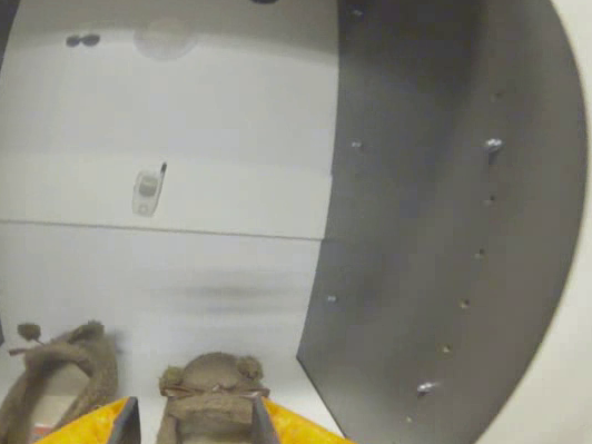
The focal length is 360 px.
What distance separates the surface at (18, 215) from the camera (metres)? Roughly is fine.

0.27 m from the camera.

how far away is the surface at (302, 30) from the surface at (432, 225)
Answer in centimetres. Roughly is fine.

Somewhere around 27 cm.

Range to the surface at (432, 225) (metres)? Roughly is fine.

Close to 0.21 m.

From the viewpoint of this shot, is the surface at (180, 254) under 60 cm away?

yes

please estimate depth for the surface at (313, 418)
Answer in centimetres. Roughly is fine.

28 cm or so.

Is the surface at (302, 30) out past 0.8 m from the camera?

no

